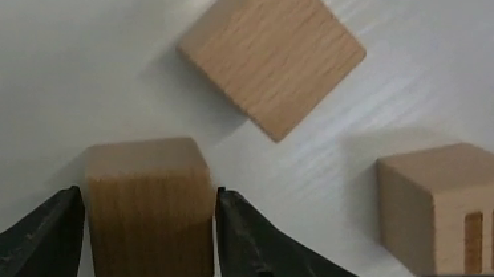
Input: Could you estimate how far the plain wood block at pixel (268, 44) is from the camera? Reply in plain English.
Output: The plain wood block at pixel (268, 44) appears at a camera distance of 0.115 m.
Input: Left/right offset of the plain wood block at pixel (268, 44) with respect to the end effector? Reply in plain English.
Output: Measured left/right from the fingertips, the plain wood block at pixel (268, 44) sits 0.029 m to the right.
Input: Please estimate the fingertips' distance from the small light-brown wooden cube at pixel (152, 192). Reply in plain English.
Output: From the end effector fingertips to the small light-brown wooden cube at pixel (152, 192) it is 0.025 m.
